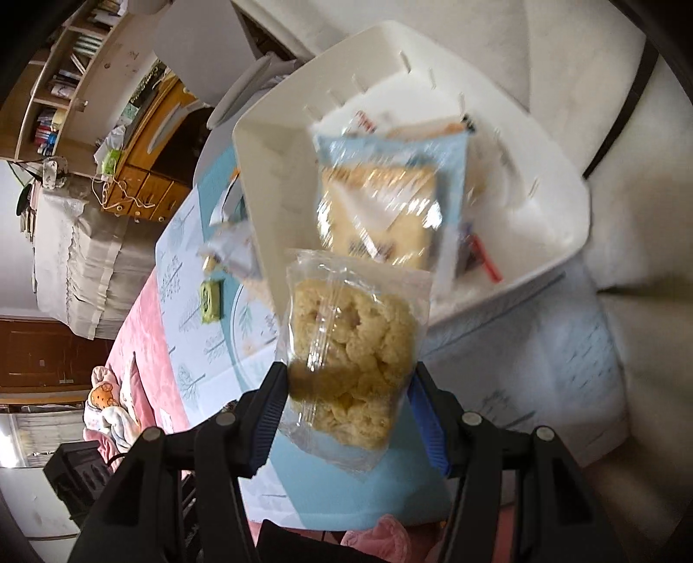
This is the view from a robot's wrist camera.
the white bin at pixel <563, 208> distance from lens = 145 millimeters
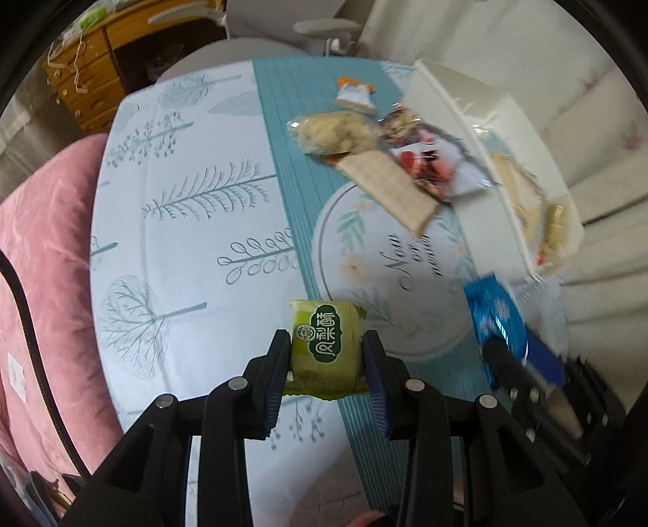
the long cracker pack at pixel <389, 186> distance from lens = 243 millimeters
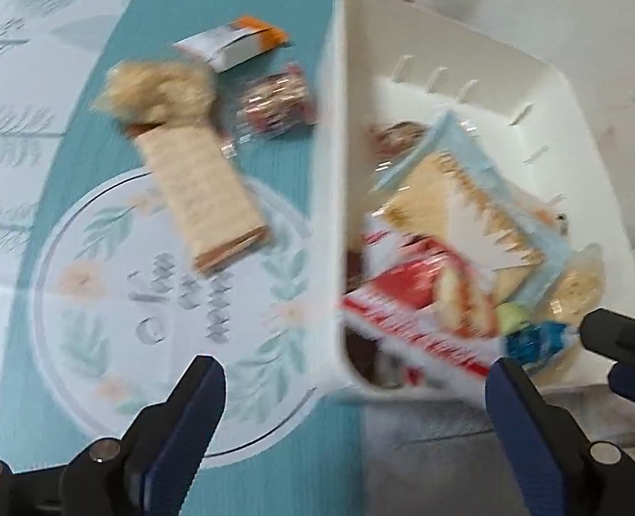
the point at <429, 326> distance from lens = 192 millimeters
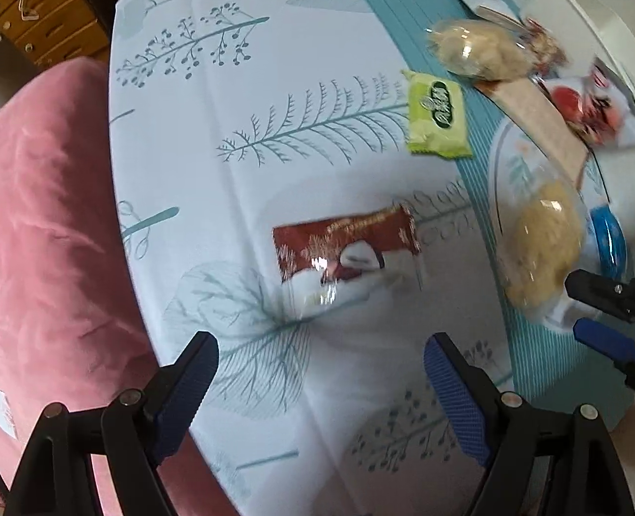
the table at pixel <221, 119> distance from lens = 175 millimeters
